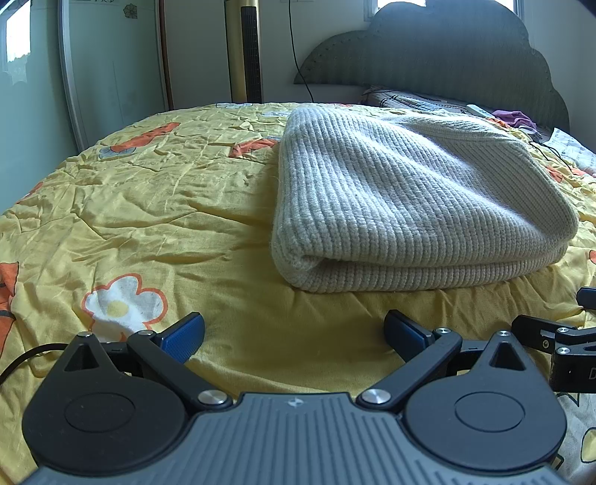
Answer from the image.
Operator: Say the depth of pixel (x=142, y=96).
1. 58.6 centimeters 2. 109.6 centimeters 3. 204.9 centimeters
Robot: 2.
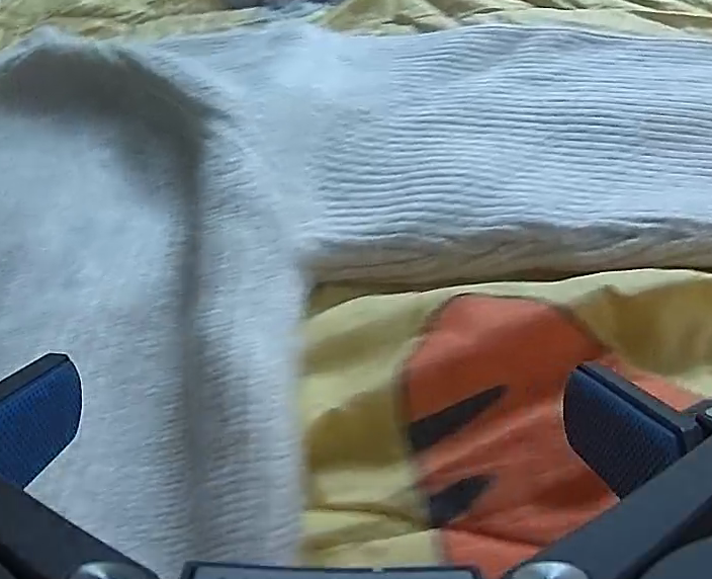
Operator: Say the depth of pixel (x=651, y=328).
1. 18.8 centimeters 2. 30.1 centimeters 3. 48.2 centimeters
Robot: 1.
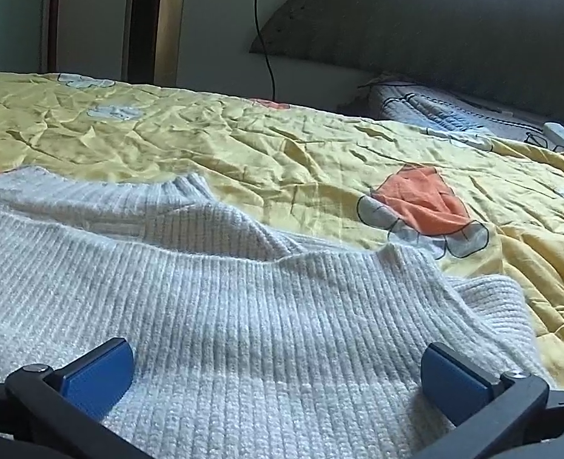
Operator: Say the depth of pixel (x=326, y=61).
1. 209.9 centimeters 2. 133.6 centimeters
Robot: 2.
